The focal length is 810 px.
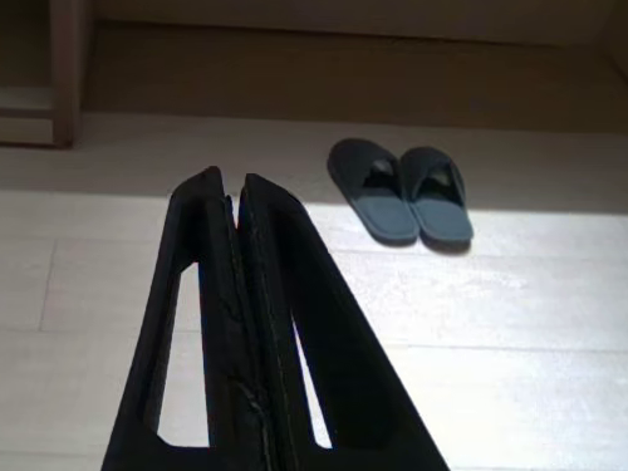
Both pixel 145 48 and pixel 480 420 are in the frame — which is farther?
pixel 145 48

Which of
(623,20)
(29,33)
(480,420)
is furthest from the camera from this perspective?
(623,20)

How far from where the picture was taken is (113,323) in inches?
41.97

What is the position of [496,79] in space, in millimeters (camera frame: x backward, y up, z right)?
(-1814, 332, 378)

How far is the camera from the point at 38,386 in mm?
961

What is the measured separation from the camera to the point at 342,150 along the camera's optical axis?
1.466 meters

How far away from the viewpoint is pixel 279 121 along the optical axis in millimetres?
1543

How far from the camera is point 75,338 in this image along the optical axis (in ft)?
3.389

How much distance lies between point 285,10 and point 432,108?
1.375ft

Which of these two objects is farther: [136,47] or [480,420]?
[136,47]

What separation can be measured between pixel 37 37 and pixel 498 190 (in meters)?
0.906

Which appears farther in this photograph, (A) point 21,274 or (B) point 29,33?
(B) point 29,33

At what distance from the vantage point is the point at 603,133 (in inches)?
66.26

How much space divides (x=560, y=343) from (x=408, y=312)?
0.207m

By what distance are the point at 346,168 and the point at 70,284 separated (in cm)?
52.9

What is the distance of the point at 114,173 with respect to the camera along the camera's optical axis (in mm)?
1332

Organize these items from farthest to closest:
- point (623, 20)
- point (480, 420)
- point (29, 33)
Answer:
point (623, 20) → point (29, 33) → point (480, 420)

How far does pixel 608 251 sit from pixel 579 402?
0.355m

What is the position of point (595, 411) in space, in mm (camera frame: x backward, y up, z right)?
(-1100, -222, 348)

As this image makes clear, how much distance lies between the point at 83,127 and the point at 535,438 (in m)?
0.899

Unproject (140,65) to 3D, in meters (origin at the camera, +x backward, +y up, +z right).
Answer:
(-1.638, 0.351, -0.360)

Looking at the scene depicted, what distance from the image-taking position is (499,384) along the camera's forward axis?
3.623 feet

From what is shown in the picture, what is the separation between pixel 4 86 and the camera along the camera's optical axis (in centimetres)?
136.1
